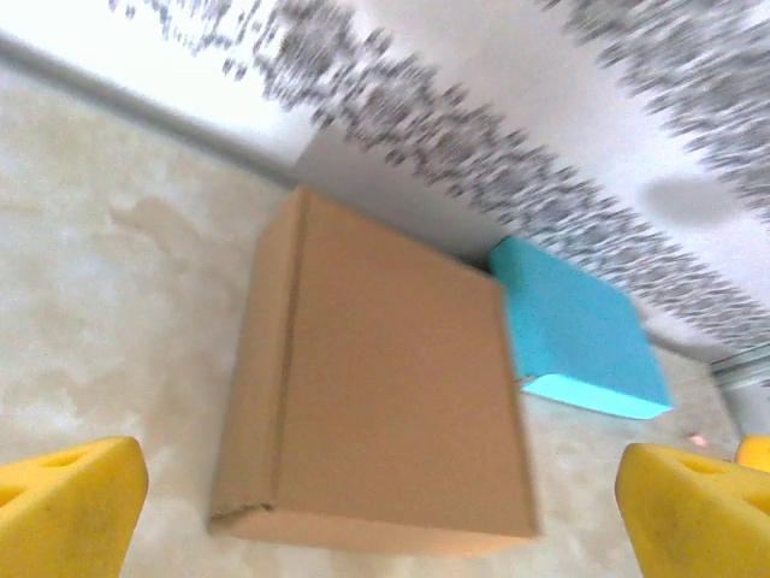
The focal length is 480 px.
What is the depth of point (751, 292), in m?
0.538
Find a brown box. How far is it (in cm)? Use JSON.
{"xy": [373, 438], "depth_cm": 19.9}
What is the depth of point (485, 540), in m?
0.223
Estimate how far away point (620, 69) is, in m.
0.288
